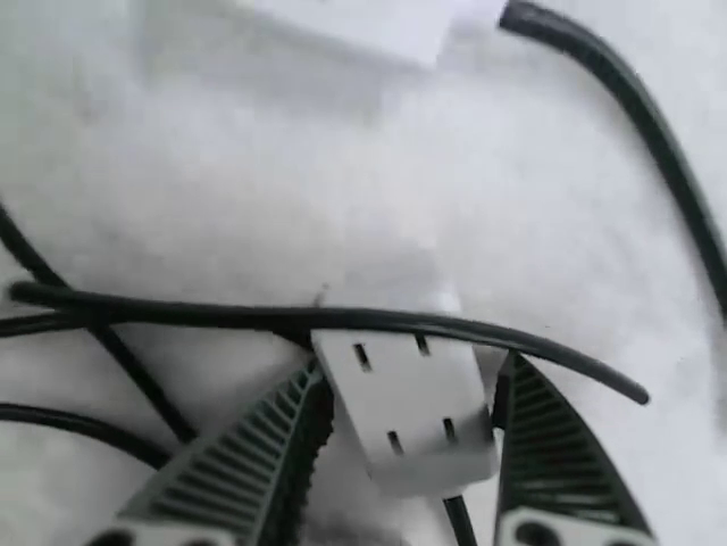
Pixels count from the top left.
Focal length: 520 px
Query: distance the spot at <653, 332> and the spot at <102, 263>
Give it in cm.
Result: 13.1
Query: Looking at this photo, what's the depth of the spot at <102, 263>, in cm?
Result: 12.0
Query: What's the 3D distance the spot at <387, 212> to the spot at <613, 101>, in cm?
Result: 5.1
Query: How far from the camera would you say the spot at <653, 332> is, in cm?
Result: 12.5
